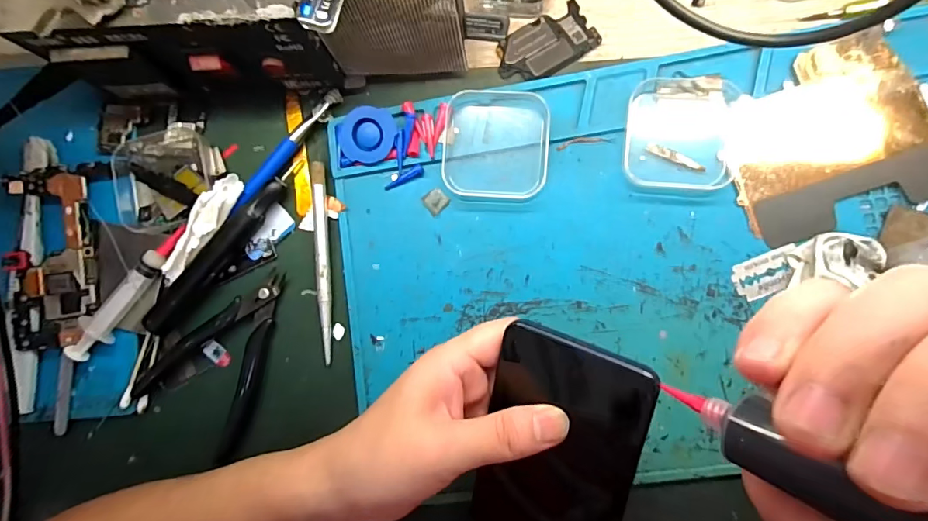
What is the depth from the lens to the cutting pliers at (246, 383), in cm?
30.7
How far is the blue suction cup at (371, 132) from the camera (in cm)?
30.2
